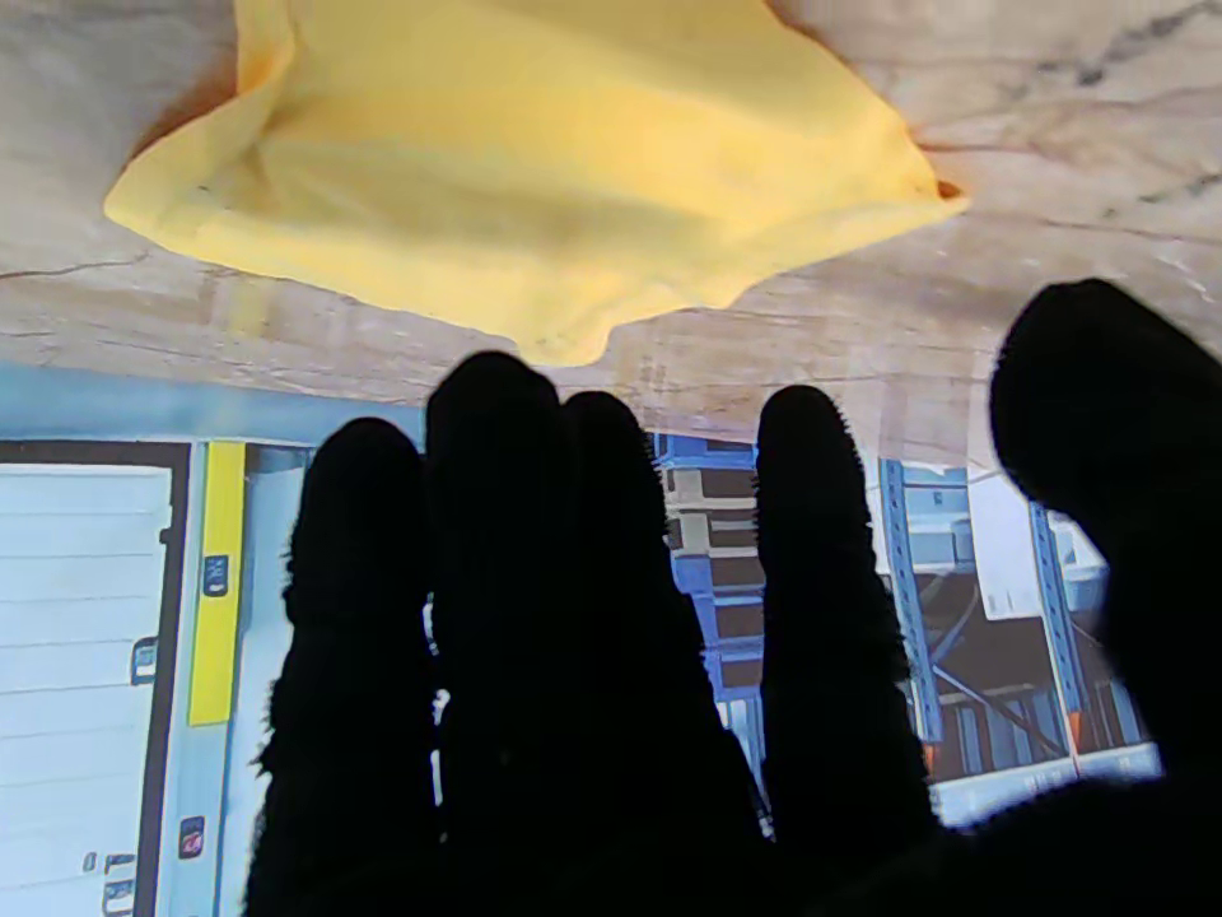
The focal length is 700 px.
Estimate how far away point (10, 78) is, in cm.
12.4
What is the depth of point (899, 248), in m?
0.177
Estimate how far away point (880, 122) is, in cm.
12.8
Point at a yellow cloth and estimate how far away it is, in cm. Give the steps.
Position in the image: (535, 170)
Edge pixels: (119, 182), (940, 182)
Size in the image = 940 - 119 = 821 px
Physical size: about 18.2 cm
Distance from the camera = focal length * physical size / size in the image = 700 * 18.2 / 821 = 15.5 cm
